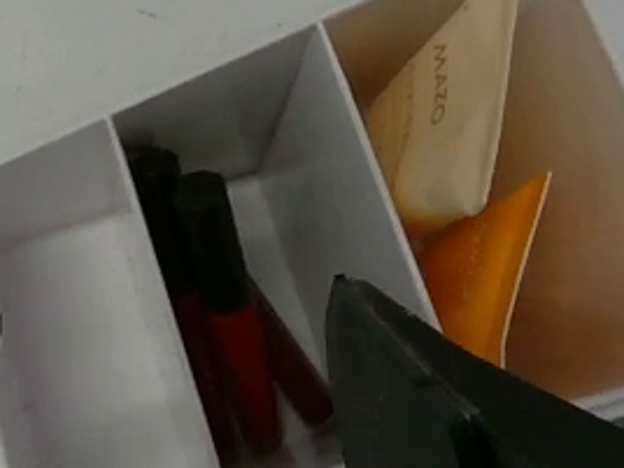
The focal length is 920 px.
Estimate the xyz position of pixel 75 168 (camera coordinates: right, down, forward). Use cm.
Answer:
(-6.3, -1.7, 23.9)

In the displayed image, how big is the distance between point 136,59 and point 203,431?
154 mm

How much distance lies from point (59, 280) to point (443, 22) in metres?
0.147

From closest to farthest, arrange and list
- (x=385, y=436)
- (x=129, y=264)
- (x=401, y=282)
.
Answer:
(x=385, y=436) → (x=401, y=282) → (x=129, y=264)

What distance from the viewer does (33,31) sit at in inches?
12.04

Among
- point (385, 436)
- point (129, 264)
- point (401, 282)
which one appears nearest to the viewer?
point (385, 436)

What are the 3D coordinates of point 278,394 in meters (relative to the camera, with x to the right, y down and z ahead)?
(-0.011, 0.049, 0.289)

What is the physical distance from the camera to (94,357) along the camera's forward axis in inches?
11.22

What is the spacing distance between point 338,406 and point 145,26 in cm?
20.4

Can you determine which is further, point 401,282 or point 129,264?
point 129,264

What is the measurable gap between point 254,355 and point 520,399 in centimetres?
15.6

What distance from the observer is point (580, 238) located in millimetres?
215

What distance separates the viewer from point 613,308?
211mm

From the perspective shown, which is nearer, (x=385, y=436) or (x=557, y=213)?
(x=385, y=436)

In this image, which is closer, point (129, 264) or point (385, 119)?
point (385, 119)

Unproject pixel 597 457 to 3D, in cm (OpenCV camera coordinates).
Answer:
(2.3, 1.8, 8.0)

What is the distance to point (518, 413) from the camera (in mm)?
93

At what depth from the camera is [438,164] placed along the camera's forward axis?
0.628 ft

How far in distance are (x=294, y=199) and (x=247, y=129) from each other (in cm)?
2.9

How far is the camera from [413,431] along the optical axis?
102 millimetres

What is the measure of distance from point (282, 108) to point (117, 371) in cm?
10.1

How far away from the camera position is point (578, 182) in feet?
0.688

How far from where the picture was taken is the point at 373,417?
0.397 feet
